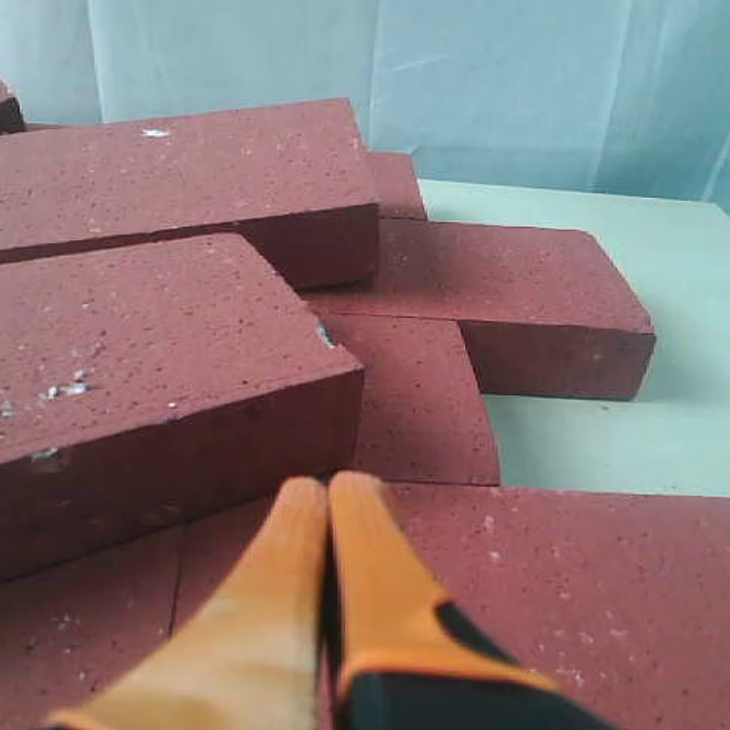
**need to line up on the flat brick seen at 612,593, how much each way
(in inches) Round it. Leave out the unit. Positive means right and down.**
[+4, +4]

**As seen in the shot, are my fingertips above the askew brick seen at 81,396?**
no

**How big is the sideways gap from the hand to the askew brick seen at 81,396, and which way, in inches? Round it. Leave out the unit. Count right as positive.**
-3

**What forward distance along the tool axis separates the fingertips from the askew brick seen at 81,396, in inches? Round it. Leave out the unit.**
5

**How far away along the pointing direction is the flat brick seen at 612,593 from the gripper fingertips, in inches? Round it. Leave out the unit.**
5

